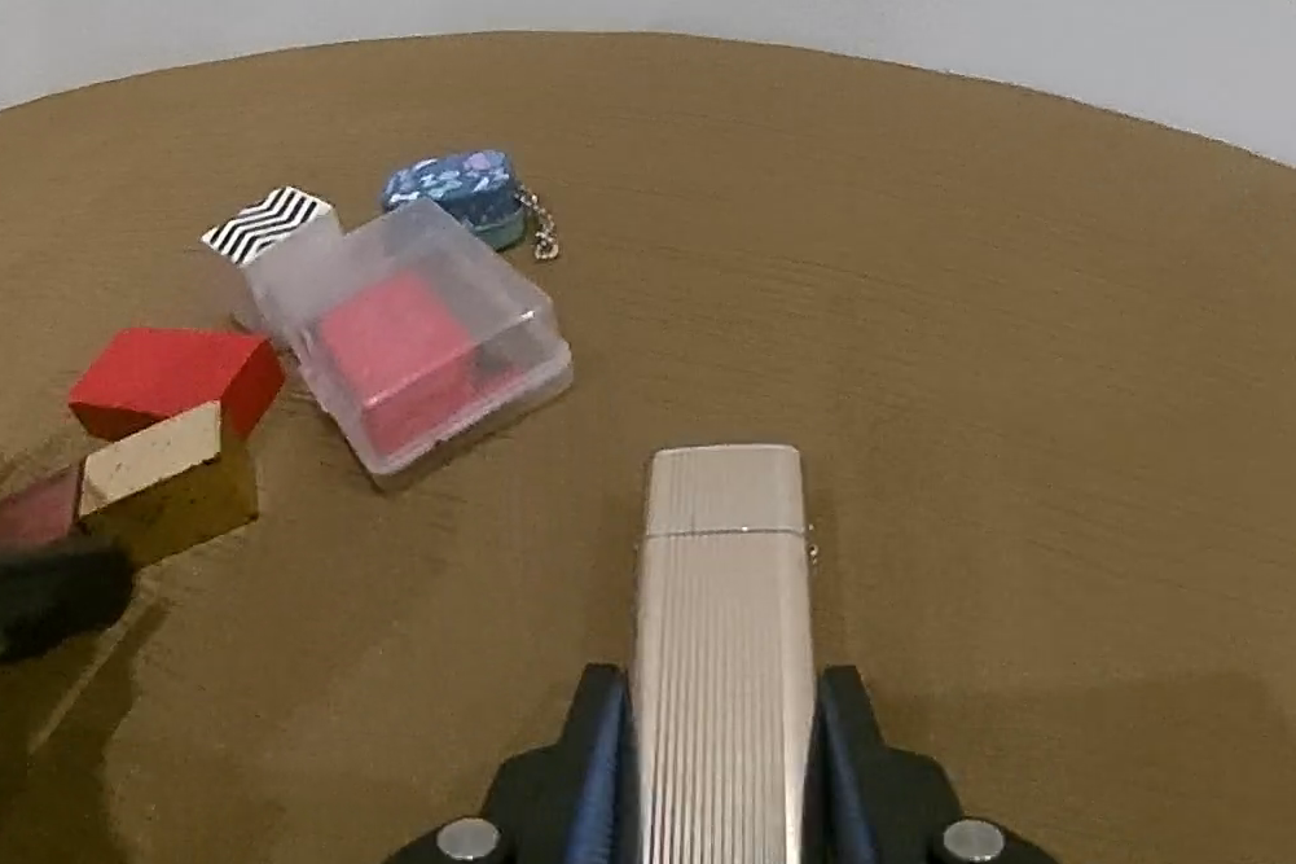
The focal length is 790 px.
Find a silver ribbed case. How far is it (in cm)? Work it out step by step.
Pixel: (720, 684)
Edges: (629, 693), (816, 693)
Size in the image = 816 - 629 = 187 px
True size ≈ 2.7 cm
Depth = focal length × true size / size in the image = 790 × 2.7 / 187 = 11.4 cm
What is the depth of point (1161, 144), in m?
0.298
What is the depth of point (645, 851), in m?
0.097
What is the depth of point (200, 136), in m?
0.316
